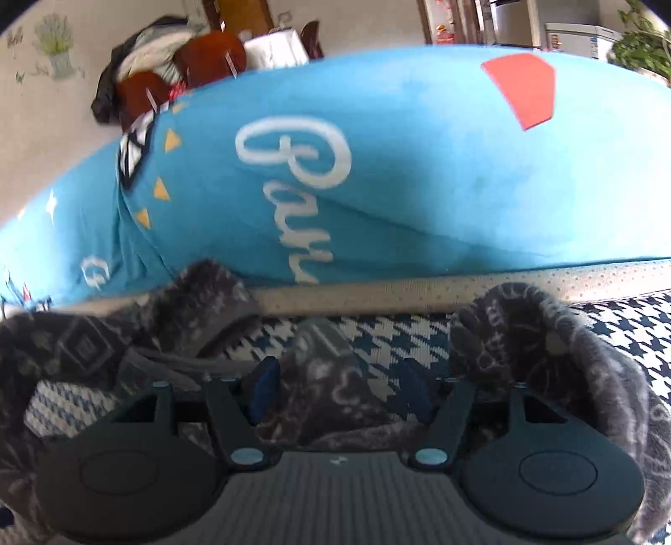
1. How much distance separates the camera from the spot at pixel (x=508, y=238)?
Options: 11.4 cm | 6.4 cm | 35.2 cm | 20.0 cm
20.0 cm
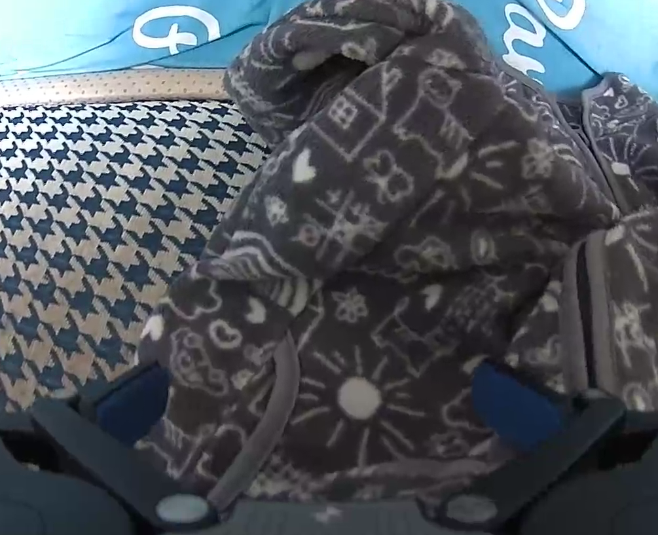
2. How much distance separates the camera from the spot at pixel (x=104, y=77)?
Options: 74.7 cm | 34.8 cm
34.8 cm
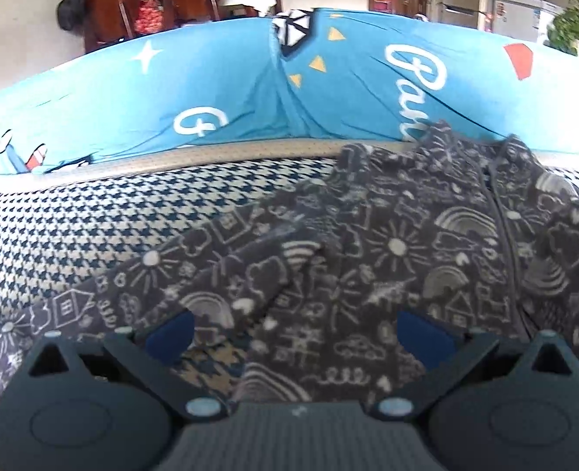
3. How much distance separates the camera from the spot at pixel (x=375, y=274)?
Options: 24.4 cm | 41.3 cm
24.4 cm
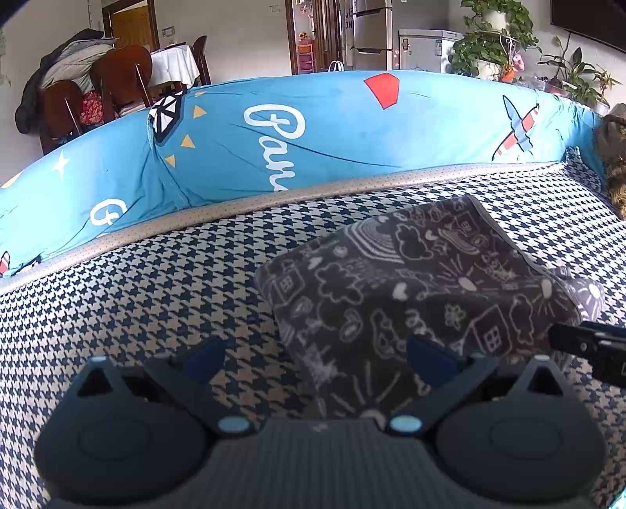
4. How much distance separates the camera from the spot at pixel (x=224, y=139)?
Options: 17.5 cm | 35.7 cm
35.7 cm
